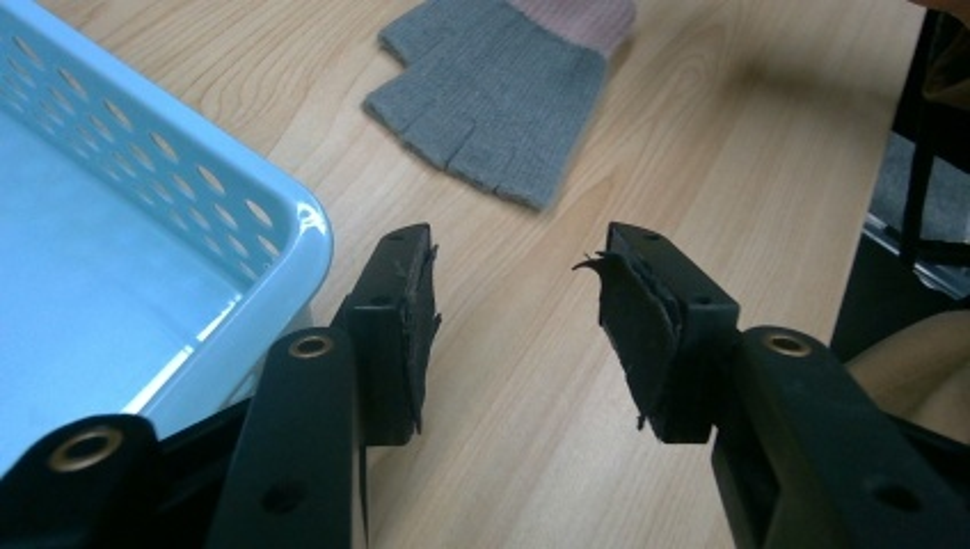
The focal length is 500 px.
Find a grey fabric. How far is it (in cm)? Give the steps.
Location: (486, 108)
Opposite edges: (416, 55), (575, 141)
Size in pixels = √((575 - 416)² + (141 - 55)²) = 181 px
Actual size ≈ 8.7 cm
Depth = focal length × actual size / size in pixels = 500 × 8.7 / 181 = 24.0 cm
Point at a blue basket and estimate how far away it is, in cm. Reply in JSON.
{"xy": [165, 243], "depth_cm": 17.9}
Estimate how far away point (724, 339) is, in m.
0.075
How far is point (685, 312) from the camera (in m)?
0.074
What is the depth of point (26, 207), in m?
0.176
